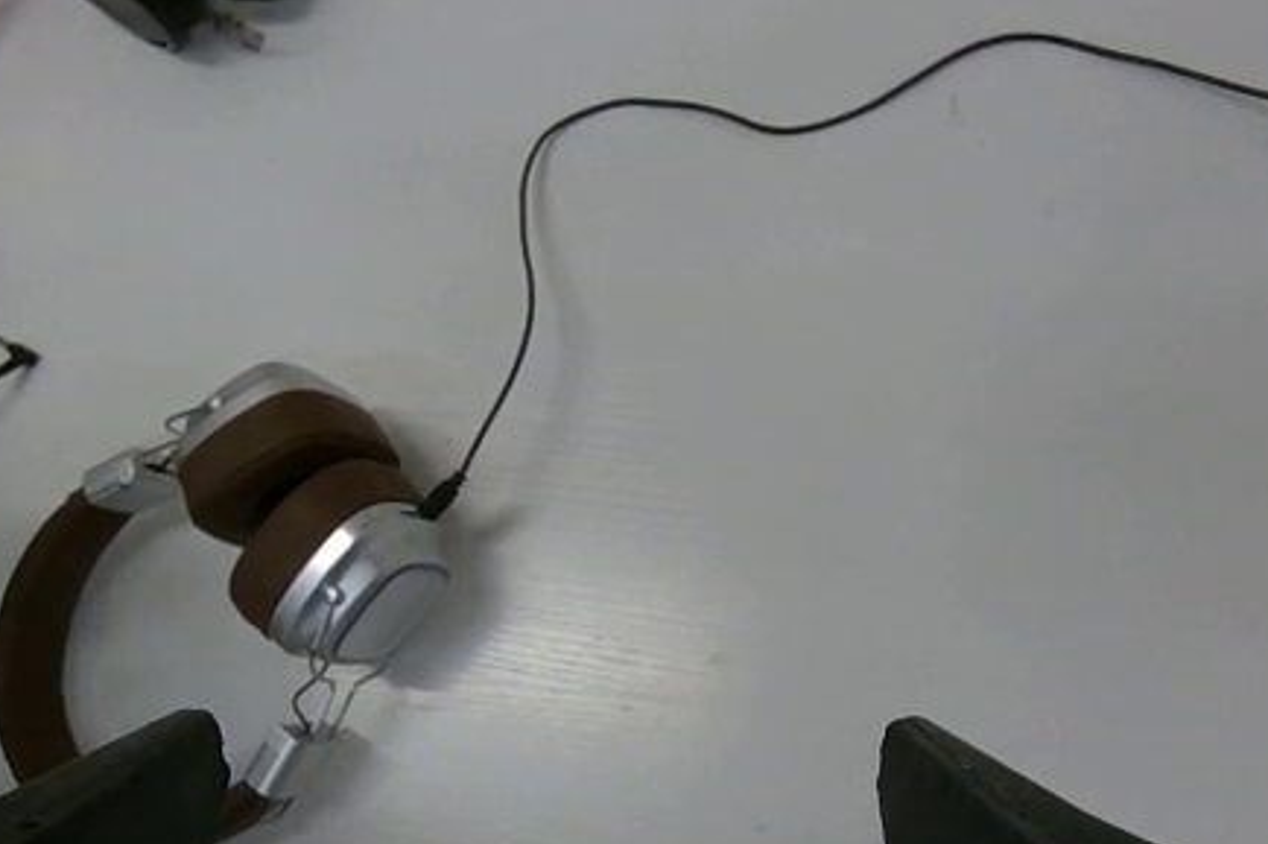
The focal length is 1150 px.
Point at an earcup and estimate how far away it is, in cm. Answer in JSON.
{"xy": [255, 457], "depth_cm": 39.9}
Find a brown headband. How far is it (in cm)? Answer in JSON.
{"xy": [54, 570], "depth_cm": 46.9}
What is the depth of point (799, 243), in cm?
44.0
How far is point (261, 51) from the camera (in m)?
0.516
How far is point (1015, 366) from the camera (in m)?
0.413
